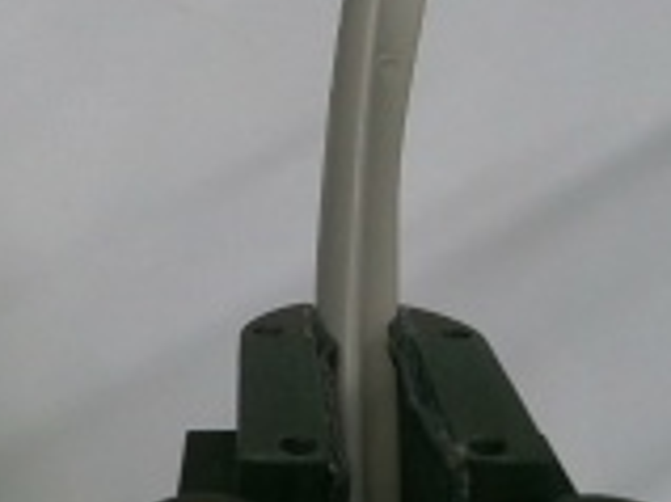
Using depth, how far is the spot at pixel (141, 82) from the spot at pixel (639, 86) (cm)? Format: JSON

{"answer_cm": 19.6}

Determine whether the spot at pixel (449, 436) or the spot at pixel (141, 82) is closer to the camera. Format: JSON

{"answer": "spot at pixel (449, 436)"}

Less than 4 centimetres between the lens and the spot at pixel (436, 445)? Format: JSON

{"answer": false}

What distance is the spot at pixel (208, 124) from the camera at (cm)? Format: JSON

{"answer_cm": 35.7}

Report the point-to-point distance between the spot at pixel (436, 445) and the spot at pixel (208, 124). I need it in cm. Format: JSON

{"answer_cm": 29.0}

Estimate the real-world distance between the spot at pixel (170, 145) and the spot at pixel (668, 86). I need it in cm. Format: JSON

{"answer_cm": 19.4}

